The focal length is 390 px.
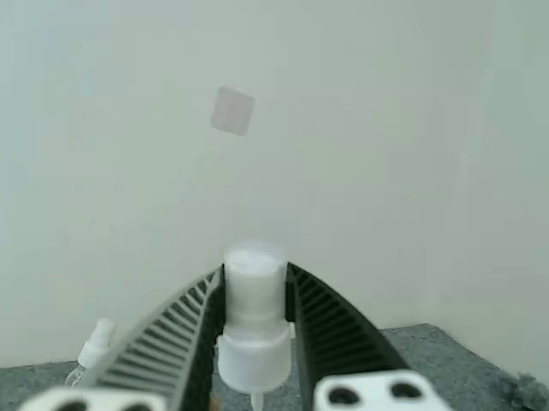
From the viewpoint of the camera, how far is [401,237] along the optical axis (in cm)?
75.9

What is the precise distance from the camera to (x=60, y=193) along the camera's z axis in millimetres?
509

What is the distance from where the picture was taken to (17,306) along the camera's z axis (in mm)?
521

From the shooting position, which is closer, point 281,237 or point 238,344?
point 238,344

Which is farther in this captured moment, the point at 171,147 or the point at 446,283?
the point at 446,283

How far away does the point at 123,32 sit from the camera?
484mm

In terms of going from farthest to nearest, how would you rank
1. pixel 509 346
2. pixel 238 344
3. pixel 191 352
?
pixel 509 346 → pixel 238 344 → pixel 191 352

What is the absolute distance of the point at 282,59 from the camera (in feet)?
1.875

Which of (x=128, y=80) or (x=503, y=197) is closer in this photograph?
(x=128, y=80)

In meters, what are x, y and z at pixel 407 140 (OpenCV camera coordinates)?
(0.240, -0.121, 0.695)

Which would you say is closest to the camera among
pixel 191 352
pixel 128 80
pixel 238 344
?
pixel 191 352

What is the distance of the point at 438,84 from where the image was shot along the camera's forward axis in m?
0.682

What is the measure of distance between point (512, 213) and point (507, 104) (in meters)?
0.192

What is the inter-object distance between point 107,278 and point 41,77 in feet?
0.916

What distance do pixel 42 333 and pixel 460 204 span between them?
0.745 metres

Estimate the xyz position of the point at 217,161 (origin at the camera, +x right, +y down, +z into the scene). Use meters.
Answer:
(-0.084, -0.070, 0.580)

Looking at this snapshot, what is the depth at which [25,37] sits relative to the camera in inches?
17.55

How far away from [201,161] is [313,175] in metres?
0.191

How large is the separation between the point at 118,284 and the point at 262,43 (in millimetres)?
409

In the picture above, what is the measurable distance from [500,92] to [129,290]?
707mm

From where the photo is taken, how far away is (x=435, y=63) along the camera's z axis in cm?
66.7

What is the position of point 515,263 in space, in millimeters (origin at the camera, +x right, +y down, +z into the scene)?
(422, 97, 678)

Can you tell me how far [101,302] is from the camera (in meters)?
0.566
